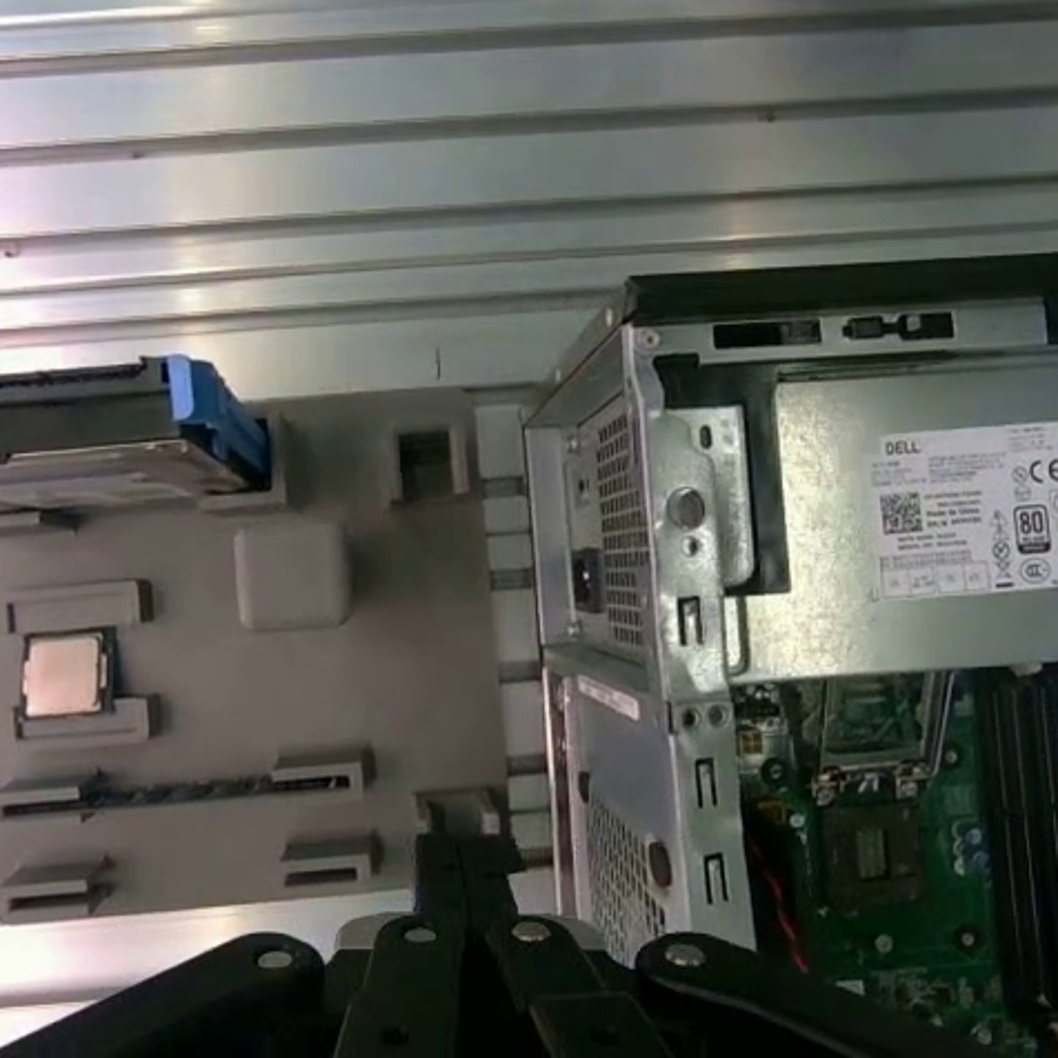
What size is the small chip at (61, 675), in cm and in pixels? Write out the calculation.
True size ~ 3.4 cm
Edge pixels: (23, 675), (105, 675)
Size in pixels = 105 - 23 = 82 px
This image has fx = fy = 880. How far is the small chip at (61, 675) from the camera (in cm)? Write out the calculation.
Distance from the camera = focal length * true size / size in pixels = 880 * 3.4 / 82 = 36.5 cm
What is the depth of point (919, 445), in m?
0.22
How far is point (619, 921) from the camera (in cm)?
26.9
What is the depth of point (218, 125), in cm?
38.4
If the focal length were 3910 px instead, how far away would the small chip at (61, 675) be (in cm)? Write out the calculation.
Distance from the camera = focal length * true size / size in pixels = 3910 * 3.4 / 82 = 162.1 cm
